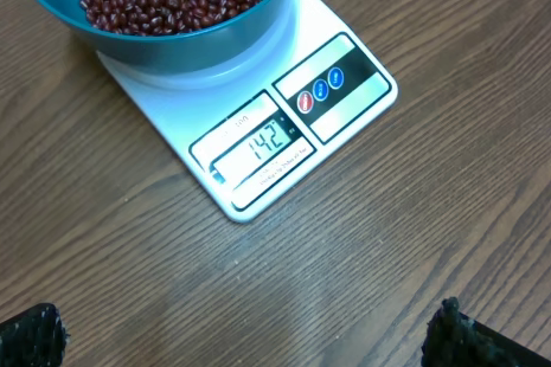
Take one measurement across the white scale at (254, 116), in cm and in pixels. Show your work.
Real span ≈ 15.0 cm
Opposite edges: (170, 142), (329, 10)
Span in the image = √((329 − 170)² + (142 − 10)²) = 207 px
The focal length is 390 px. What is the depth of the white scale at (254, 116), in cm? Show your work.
Distance from the camera = focal length × real span ÷ span in the image = 390 × 15.0 ÷ 207 = 28.3 cm
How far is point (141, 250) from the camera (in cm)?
25.8
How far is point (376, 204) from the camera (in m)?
0.265
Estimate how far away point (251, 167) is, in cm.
25.5
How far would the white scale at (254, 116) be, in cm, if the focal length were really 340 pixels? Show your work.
Distance from the camera = focal length × real span ÷ span in the image = 340 × 15.0 ÷ 207 = 24.6 cm
